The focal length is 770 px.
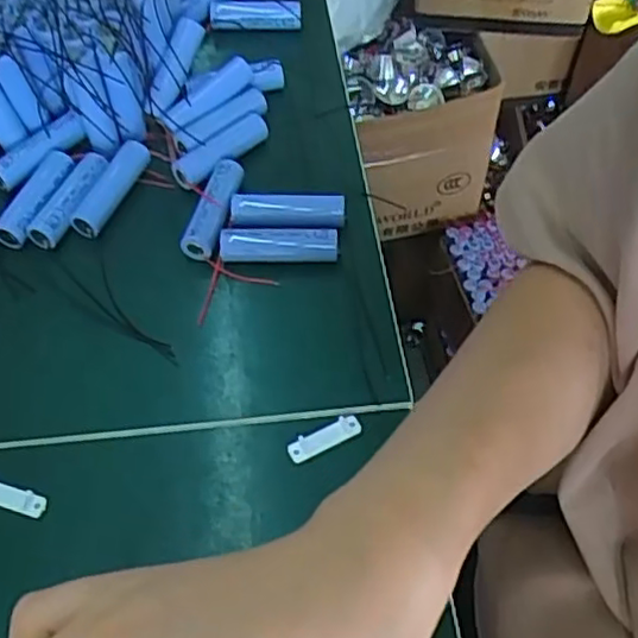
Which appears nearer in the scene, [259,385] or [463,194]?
[259,385]

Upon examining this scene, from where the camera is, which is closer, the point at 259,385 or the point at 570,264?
the point at 570,264

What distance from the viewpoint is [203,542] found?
1.131ft

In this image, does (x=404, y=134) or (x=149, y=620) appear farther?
(x=404, y=134)

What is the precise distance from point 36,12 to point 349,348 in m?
0.27

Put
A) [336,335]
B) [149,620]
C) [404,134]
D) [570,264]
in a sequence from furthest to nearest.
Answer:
[404,134]
[336,335]
[570,264]
[149,620]

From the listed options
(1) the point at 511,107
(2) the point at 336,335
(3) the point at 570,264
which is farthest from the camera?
(1) the point at 511,107

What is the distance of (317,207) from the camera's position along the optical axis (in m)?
0.44

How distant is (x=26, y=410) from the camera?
1.225 feet

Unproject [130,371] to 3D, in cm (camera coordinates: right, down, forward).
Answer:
(-9.7, 2.7, 39.2)

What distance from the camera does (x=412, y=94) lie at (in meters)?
0.93

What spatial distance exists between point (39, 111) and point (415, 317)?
0.92m

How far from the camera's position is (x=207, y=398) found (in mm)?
383

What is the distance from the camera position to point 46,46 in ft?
1.43

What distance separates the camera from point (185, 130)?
462 millimetres

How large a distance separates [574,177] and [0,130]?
1.115 ft

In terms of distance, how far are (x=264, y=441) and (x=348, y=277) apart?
110mm

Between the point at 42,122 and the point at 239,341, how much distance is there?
0.20 m

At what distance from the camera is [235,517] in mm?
350

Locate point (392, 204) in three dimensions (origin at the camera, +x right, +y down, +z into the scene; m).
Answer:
(0.096, -0.149, 1.008)

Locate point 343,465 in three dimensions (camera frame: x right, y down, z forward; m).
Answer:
(0.012, 0.070, 0.364)

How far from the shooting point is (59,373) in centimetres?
38.6

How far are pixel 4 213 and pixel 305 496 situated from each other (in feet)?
0.79
